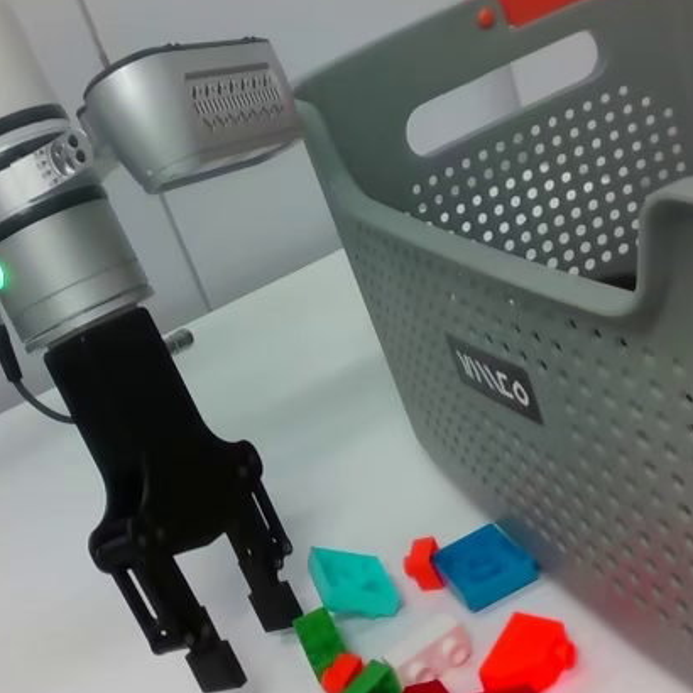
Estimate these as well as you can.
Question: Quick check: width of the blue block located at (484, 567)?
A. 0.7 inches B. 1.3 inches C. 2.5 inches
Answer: B. 1.3 inches

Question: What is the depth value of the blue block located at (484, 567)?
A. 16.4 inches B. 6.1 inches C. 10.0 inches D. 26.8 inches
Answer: A. 16.4 inches

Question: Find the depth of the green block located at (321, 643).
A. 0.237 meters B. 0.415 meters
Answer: B. 0.415 meters

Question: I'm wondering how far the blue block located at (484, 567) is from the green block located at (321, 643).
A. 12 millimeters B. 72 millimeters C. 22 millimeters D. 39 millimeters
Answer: B. 72 millimeters

